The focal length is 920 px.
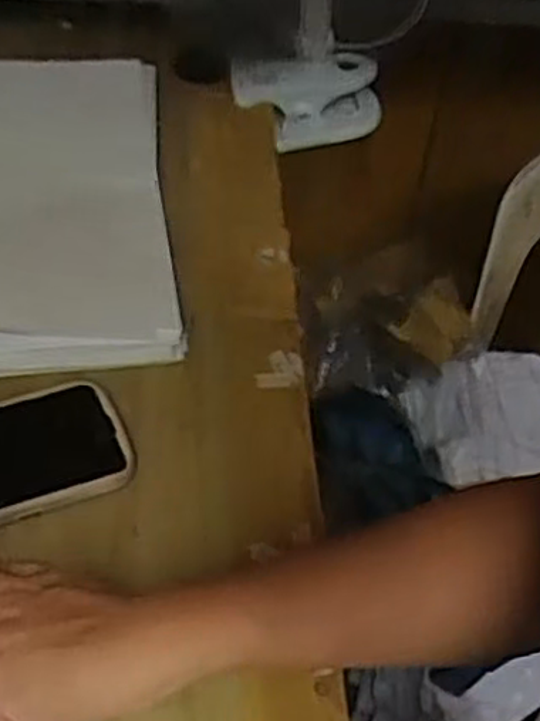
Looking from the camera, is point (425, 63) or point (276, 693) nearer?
point (276, 693)

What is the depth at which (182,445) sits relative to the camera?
52.4 cm

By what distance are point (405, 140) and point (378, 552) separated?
32.20 inches

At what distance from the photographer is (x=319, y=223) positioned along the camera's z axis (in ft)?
3.83

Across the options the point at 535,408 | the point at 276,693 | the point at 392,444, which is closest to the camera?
the point at 276,693

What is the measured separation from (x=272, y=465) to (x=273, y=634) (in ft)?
0.52

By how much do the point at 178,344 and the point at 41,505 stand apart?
137 millimetres

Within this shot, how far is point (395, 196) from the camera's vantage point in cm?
118.9

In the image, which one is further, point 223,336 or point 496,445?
point 496,445

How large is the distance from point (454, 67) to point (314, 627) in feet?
2.75

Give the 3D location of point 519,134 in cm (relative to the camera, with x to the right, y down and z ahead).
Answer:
(31.7, -28.8, 118.5)

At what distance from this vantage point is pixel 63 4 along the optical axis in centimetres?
83.6

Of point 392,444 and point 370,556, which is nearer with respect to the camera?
point 370,556

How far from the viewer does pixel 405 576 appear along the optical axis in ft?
1.27

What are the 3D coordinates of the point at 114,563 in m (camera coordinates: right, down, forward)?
(-0.081, 0.105, 0.470)

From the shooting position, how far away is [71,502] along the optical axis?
491 mm

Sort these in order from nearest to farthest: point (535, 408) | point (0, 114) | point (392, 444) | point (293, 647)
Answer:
point (293, 647) → point (0, 114) → point (392, 444) → point (535, 408)

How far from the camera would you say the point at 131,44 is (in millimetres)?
801

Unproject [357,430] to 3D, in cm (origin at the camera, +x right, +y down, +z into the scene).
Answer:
(8.5, 6.8, 90.1)

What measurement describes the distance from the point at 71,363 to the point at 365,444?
15.53 inches

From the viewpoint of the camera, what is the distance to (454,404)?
3.132ft

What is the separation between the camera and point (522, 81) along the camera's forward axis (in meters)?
1.12

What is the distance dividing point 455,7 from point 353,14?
91 mm
